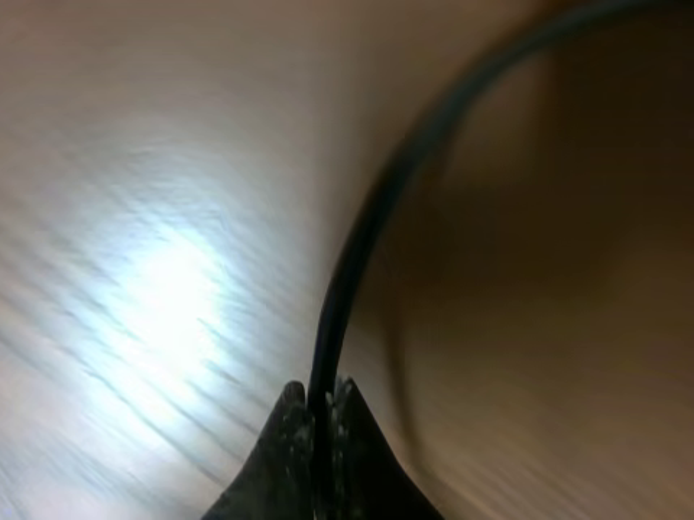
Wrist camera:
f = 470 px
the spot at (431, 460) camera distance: 14.1 cm.
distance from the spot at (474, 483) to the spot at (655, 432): 5.3 cm.
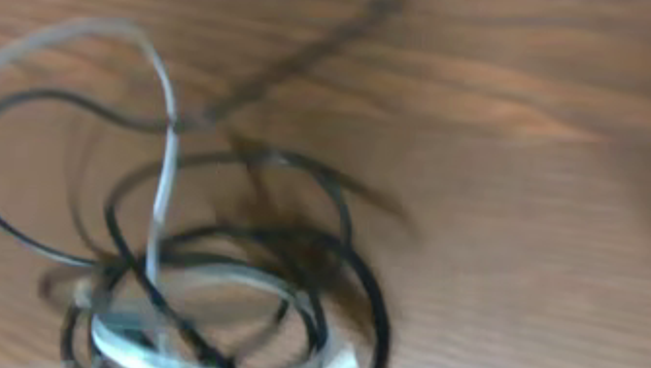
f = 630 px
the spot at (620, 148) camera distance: 25.8 cm.
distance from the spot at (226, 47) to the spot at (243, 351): 16.9 cm.
